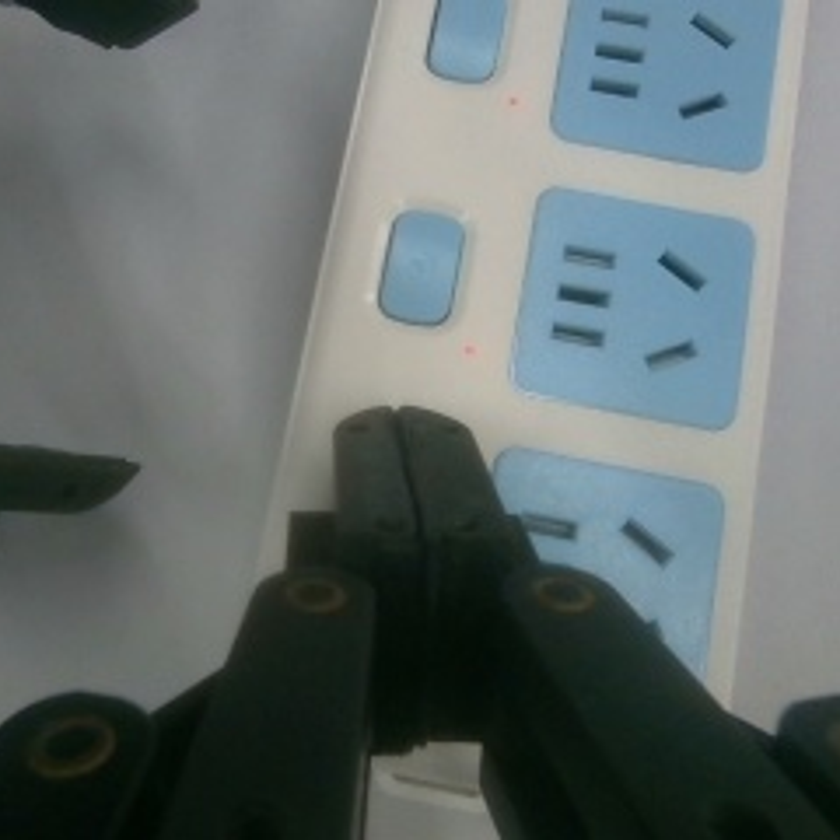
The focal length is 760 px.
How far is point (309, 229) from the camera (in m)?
0.15
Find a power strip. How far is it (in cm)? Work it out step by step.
Position in the image: (554, 267)
Endpoints: (318, 295), (769, 350)
Size in pixels = √((769 - 318)² + (350 - 295)²) = 454 px
Physical size ≈ 7.0 cm
Distance from the camera = focal length · physical size / size in pixels = 760 · 7.0 / 454 = 11.7 cm
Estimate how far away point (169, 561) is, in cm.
14.2
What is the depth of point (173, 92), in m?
0.16
